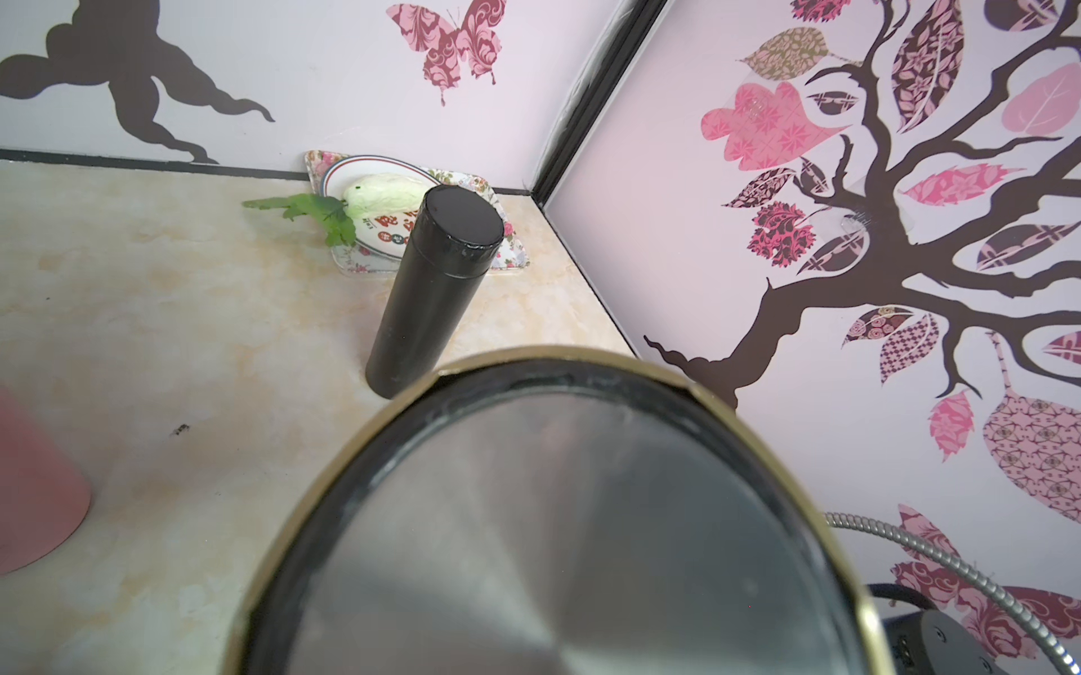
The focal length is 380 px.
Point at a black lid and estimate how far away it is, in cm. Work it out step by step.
Location: (456, 237)
Edges: (417, 217), (498, 246)
Size in pixels = sqrt((498 - 417)^2 + (246 - 217)^2) = 86 px
Real size ≈ 5.9 cm
Depth = focal length * real size / size in pixels = 380 * 5.9 / 86 = 26.1 cm
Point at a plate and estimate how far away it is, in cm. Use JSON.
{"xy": [384, 230], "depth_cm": 51.9}
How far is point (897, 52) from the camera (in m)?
0.434
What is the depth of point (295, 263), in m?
0.434
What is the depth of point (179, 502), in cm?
27.9
